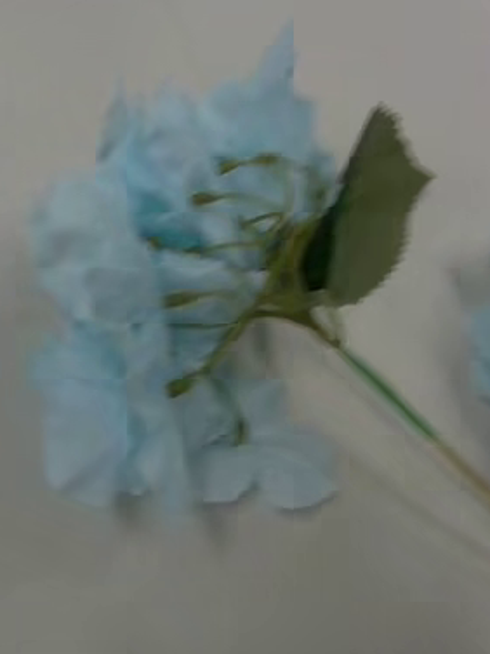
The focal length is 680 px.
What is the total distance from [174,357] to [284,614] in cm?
10.0

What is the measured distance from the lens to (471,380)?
1.001 ft

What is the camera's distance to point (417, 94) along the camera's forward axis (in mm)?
382

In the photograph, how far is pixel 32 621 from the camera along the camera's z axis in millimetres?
210

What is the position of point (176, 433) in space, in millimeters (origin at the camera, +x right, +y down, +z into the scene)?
(-20, 32, 200)

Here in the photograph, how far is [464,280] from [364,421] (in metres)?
0.096

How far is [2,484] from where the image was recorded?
0.746ft

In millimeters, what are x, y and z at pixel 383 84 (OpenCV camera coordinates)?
(73, -129, 378)

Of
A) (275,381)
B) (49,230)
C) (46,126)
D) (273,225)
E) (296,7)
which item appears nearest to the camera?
(49,230)

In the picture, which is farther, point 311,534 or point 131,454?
point 311,534

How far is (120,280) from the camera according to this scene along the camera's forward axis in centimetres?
17.8

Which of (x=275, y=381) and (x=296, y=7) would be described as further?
(x=296, y=7)

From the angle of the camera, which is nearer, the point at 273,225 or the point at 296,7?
the point at 273,225

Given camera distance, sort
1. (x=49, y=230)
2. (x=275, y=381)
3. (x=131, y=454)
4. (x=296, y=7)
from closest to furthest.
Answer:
(x=49, y=230)
(x=131, y=454)
(x=275, y=381)
(x=296, y=7)

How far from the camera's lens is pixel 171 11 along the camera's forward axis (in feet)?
1.171

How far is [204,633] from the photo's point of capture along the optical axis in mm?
224

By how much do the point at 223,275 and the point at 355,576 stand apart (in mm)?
125

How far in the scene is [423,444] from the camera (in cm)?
28.3

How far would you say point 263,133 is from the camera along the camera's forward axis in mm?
237

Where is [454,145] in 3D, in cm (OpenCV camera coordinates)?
(10.9, -9.5, 37.2)

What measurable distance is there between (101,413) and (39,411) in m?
0.053

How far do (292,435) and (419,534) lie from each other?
0.206 ft

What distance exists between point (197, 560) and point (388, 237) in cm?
17.3
